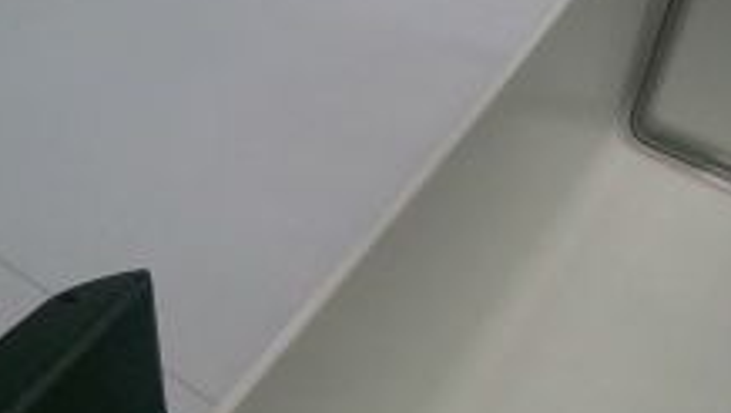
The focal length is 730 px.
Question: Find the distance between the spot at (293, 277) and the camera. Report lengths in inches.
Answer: 10

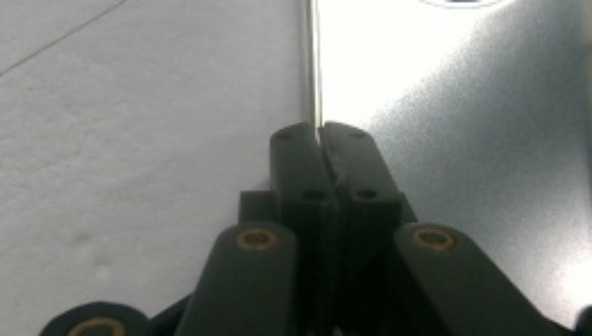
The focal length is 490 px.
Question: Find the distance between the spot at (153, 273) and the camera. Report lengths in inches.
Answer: 4

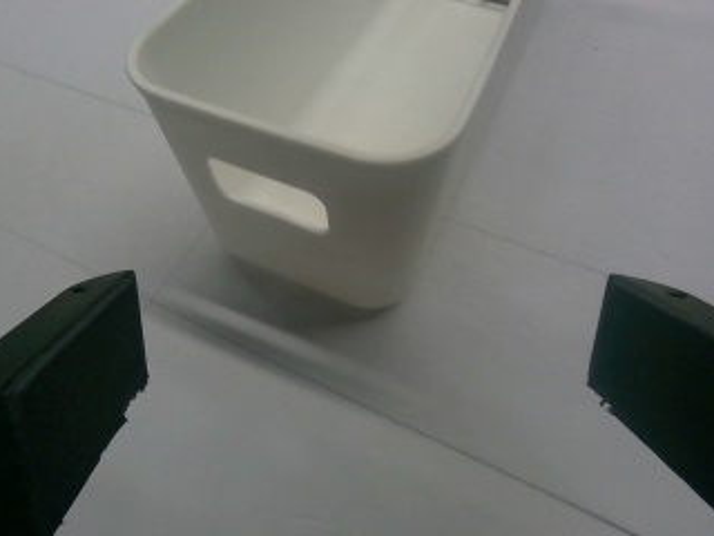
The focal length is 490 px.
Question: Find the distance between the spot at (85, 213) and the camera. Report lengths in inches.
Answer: 9

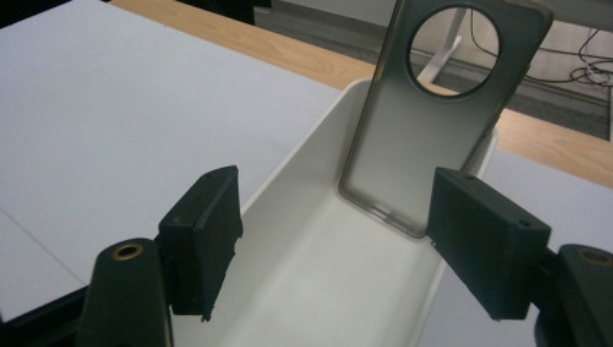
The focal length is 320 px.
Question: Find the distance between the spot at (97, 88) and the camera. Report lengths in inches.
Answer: 15

